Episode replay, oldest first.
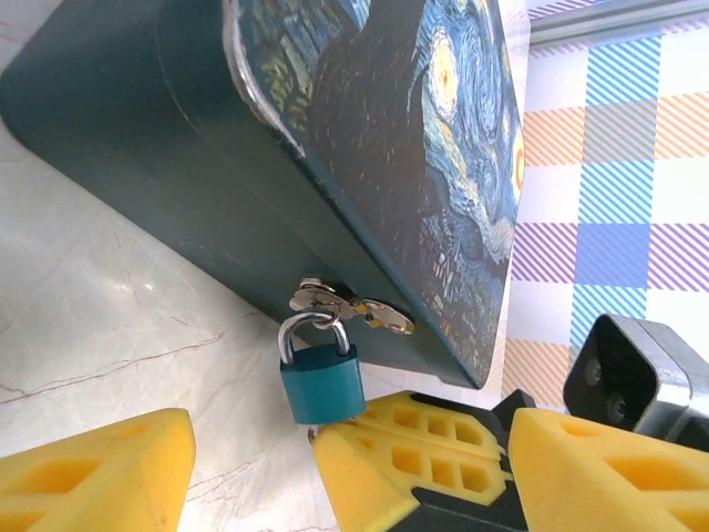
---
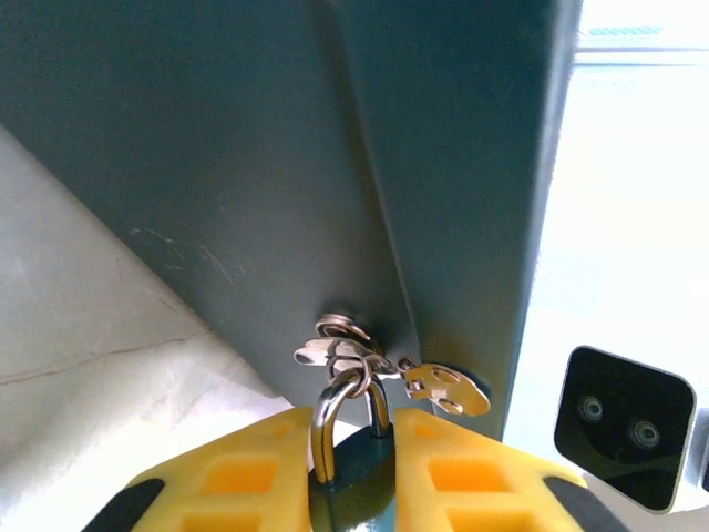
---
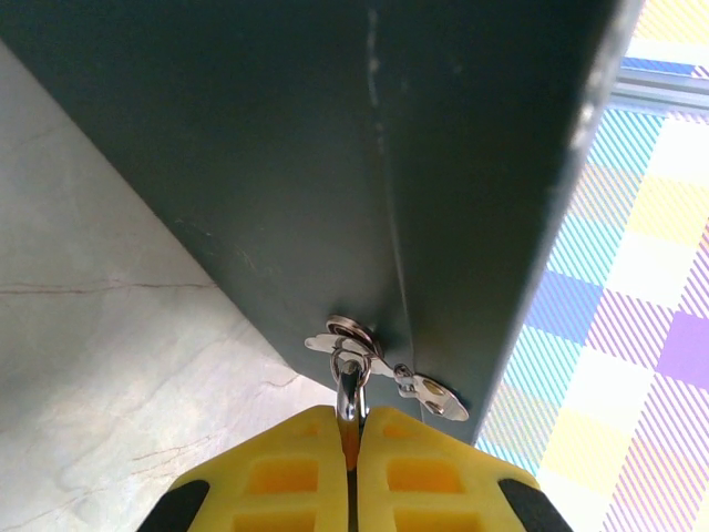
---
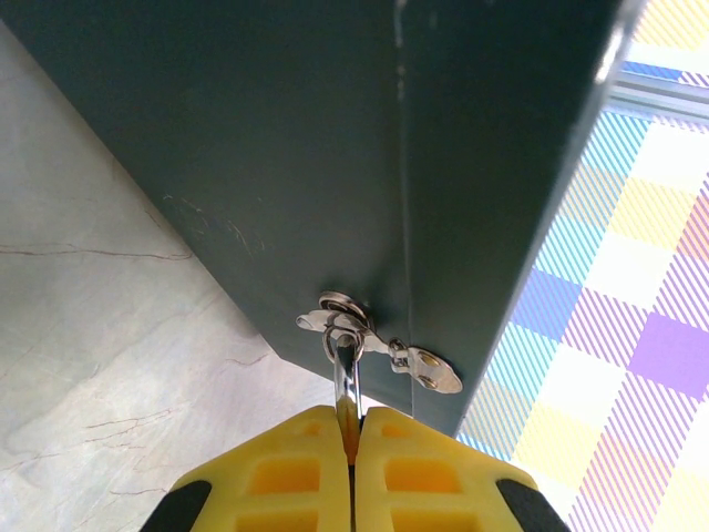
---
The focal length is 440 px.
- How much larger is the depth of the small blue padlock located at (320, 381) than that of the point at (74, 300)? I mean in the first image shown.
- 0.9 inches.
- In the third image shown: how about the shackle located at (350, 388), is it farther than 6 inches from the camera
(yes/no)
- No.
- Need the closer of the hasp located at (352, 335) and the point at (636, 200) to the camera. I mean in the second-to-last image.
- The hasp located at (352, 335).
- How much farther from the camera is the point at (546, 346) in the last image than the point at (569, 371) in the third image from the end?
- 18.4 inches.
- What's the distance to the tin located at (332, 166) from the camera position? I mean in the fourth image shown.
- 2.2 inches.
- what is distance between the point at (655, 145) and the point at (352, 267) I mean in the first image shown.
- 26.4 inches.
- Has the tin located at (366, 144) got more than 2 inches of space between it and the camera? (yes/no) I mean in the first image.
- Yes.
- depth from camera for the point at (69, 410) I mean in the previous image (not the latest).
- 3.5 inches.
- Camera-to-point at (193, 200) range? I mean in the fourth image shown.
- 3.4 inches.
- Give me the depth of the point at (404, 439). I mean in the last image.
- 2.9 inches.
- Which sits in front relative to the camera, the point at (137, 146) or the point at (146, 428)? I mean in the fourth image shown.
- The point at (137, 146).
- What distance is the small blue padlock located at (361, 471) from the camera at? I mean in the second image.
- 3.1 inches.
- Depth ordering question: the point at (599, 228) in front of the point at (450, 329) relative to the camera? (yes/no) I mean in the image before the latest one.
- No.
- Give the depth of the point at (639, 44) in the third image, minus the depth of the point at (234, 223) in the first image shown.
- 18.7 inches.
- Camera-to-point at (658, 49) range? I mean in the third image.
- 22.5 inches.
